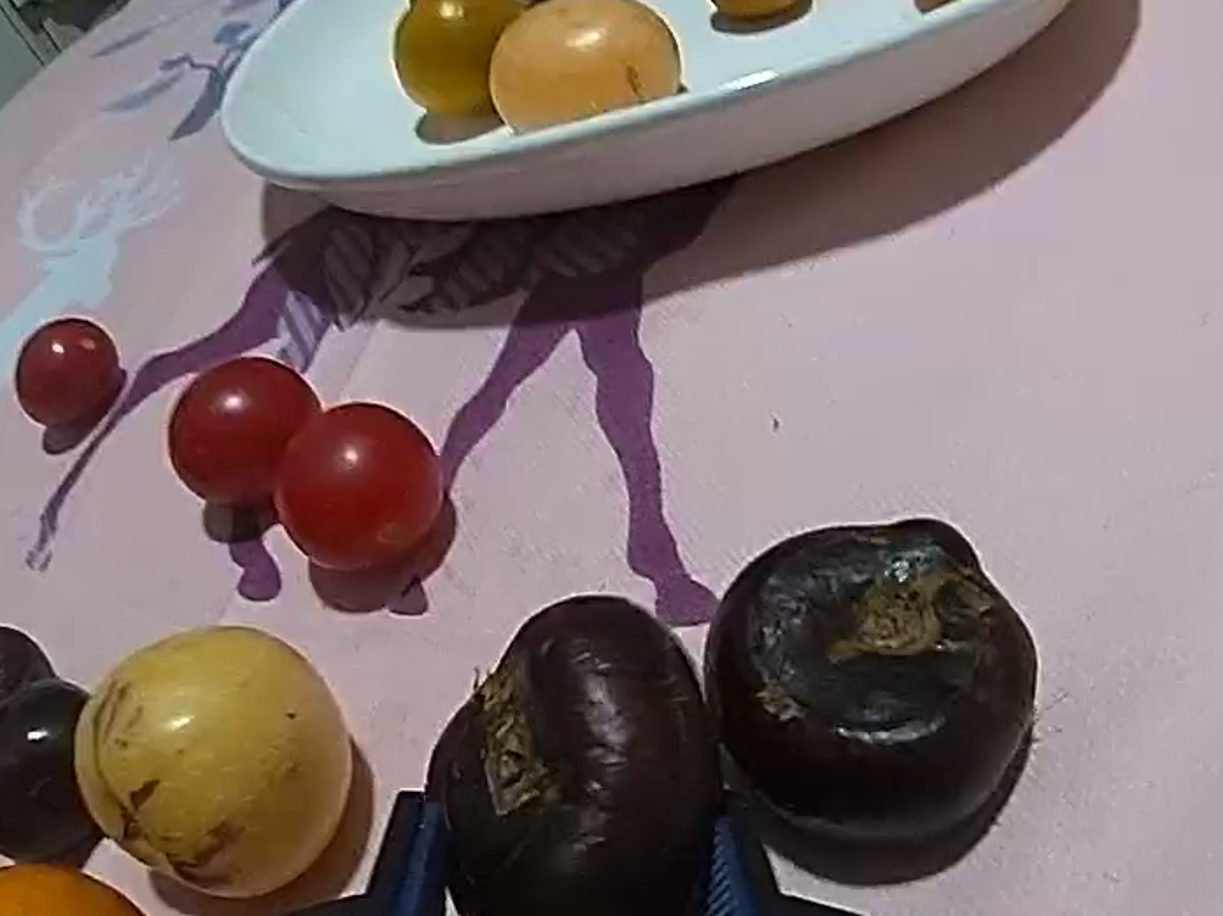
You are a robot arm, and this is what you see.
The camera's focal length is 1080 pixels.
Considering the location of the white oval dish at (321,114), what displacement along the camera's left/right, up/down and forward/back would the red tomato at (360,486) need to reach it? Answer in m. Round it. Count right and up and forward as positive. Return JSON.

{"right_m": -0.04, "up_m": 0.12, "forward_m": 0.12}

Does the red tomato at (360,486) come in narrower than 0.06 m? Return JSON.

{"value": true}

